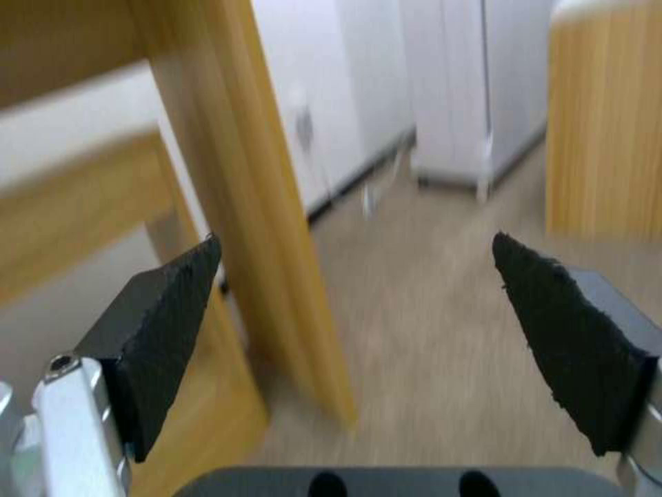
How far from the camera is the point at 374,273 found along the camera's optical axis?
98.6 centimetres

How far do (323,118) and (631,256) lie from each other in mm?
1044

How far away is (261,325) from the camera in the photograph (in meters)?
0.750

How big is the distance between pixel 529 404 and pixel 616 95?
1.701 ft

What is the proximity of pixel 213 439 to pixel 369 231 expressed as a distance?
73.5cm

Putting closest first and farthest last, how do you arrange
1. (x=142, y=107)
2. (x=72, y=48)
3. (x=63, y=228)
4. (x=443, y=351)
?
(x=63, y=228) → (x=72, y=48) → (x=443, y=351) → (x=142, y=107)

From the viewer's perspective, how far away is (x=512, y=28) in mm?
1007

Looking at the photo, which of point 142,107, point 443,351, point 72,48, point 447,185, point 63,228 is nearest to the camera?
point 63,228

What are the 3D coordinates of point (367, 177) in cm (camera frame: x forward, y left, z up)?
(156.0, -16.8, 23.9)

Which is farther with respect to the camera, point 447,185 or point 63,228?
point 447,185

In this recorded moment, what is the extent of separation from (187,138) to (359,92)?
1.001 m

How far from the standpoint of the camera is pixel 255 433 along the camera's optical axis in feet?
2.191

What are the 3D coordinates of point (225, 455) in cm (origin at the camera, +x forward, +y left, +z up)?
(63.2, 20.2, -29.9)

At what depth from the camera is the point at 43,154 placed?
0.776 metres

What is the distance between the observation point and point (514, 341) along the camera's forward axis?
0.665 metres

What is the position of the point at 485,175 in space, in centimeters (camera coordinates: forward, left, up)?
(106.8, -49.2, 16.9)

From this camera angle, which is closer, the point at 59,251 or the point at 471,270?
the point at 59,251

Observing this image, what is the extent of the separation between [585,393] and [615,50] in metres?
0.832

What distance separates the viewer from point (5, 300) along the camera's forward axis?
0.400m

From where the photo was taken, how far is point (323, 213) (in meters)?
1.417

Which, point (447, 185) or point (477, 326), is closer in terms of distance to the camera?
point (477, 326)

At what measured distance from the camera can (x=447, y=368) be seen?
2.185 feet

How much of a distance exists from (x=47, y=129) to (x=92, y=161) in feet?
1.634
